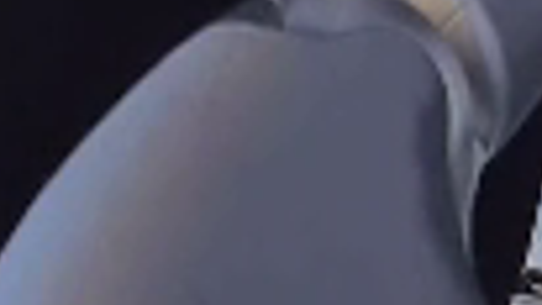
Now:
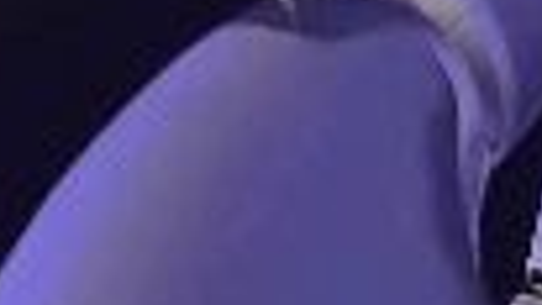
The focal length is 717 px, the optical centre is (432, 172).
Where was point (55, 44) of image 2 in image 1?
[75, 19]
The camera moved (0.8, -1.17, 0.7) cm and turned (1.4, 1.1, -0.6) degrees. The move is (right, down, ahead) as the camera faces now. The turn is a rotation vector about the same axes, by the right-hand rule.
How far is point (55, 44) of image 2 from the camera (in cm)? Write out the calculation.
In image 1: (75, 19)
Lens distortion: too large to triangulate
Depth by eye: about 82.8 cm
